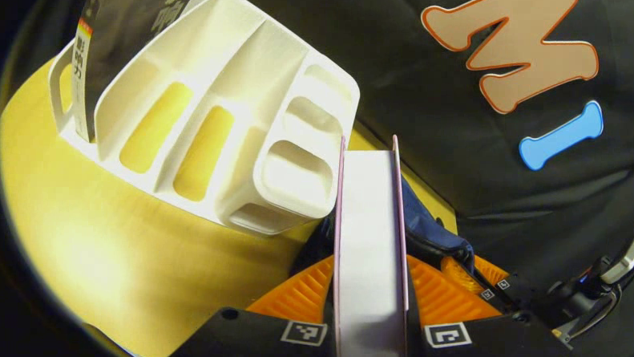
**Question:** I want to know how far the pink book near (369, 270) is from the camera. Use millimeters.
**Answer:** 106 mm

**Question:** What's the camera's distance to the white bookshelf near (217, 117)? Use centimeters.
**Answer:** 38.3 cm

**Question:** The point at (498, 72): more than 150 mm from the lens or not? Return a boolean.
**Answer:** true

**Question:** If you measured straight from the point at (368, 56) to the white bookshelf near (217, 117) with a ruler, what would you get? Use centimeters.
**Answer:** 30.0 cm

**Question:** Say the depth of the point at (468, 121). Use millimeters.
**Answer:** 494 mm

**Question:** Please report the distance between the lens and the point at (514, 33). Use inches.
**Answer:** 10.2 in

